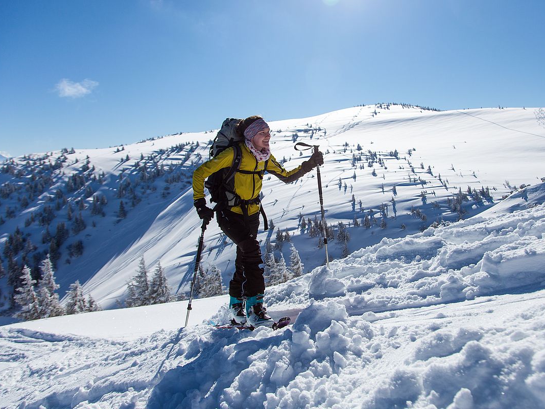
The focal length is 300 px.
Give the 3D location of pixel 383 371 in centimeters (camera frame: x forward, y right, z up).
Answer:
(230, 83, -125)

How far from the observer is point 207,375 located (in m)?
3.02

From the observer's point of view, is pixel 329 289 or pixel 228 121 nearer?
pixel 228 121

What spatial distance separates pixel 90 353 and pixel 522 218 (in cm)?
797

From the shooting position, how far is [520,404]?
155cm

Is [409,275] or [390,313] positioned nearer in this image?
[390,313]

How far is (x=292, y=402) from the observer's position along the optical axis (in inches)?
91.4

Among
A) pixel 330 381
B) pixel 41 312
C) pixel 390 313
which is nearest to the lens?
pixel 330 381

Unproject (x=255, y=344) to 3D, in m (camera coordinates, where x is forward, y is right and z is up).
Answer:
(3.20, -0.18, -1.48)

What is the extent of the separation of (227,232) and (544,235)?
14.5ft

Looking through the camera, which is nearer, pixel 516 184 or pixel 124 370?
pixel 124 370

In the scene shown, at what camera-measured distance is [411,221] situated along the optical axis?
5856 centimetres

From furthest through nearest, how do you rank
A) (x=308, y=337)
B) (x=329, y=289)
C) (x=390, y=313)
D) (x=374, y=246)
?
(x=374, y=246) → (x=329, y=289) → (x=390, y=313) → (x=308, y=337)

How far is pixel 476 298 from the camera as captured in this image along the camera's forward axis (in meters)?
3.54

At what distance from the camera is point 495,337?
80.6 inches

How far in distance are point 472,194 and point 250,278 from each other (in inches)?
2662

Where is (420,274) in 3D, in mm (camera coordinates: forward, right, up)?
(4710, 2262, -1074)

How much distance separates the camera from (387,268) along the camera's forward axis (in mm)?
5538

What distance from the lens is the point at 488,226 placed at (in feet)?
18.7

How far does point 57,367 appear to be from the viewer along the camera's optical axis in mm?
4875

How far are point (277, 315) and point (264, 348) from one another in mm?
2090

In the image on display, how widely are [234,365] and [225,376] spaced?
121 millimetres

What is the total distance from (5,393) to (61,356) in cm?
94
